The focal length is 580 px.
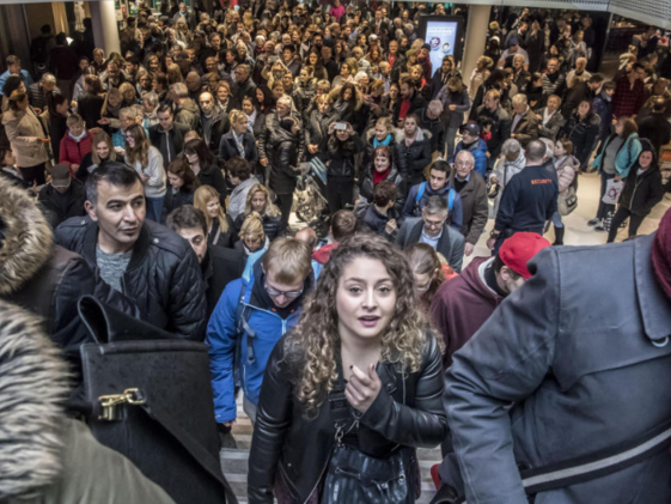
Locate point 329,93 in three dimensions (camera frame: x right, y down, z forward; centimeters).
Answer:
(-10, -255, 940)

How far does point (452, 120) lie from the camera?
10760mm

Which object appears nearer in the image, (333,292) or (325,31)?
(333,292)

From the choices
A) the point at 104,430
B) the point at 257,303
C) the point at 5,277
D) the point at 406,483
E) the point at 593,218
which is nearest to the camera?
the point at 104,430

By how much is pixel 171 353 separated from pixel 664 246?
1.14 metres

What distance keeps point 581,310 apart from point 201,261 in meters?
3.36

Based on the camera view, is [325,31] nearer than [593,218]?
No

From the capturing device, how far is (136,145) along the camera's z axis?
6658 mm

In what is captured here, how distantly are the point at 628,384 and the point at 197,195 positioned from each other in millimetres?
4439

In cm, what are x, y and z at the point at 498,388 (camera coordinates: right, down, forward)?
(38, 32, 137)

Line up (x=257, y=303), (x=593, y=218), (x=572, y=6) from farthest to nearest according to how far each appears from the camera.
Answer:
1. (x=593, y=218)
2. (x=572, y=6)
3. (x=257, y=303)

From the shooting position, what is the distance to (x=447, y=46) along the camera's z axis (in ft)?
46.8

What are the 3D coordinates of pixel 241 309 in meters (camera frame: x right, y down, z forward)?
(-0.52, 0.32, 3.22)

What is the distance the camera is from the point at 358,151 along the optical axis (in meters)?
7.95

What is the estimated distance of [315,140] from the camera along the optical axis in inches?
339

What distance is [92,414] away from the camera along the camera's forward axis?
3.87 feet

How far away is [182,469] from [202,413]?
0.17 metres

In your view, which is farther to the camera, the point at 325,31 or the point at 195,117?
the point at 325,31

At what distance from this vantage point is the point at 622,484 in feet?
4.38

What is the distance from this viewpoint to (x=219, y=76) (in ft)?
37.1

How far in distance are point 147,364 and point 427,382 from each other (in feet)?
4.07

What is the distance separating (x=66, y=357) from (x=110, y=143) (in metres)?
6.09

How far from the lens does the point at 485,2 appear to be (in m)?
9.89
